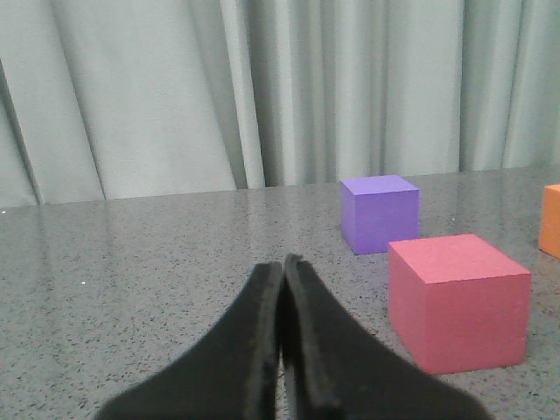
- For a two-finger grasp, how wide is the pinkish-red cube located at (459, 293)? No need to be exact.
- 8 cm
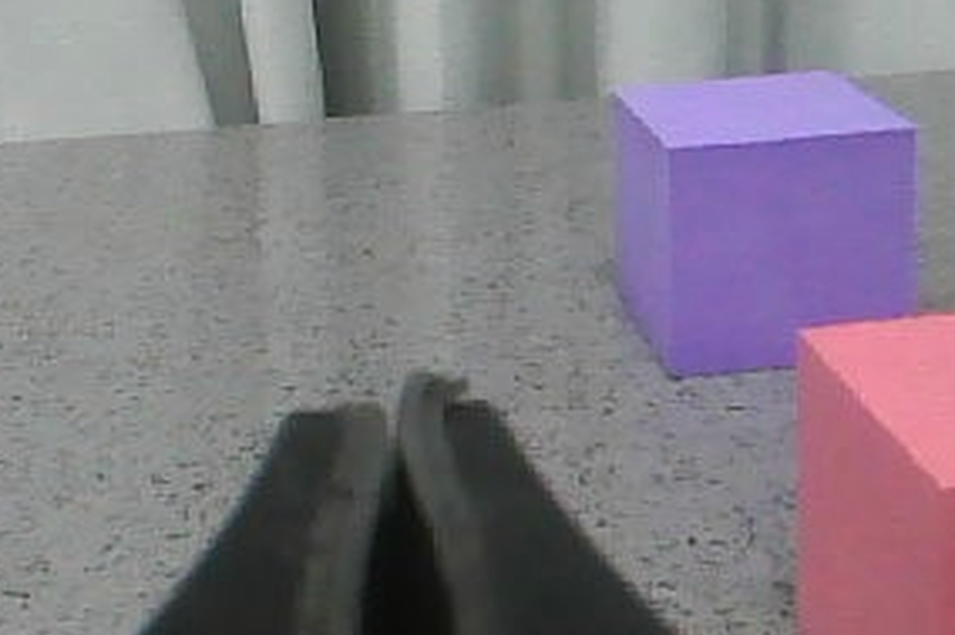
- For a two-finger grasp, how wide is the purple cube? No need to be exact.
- 8 cm
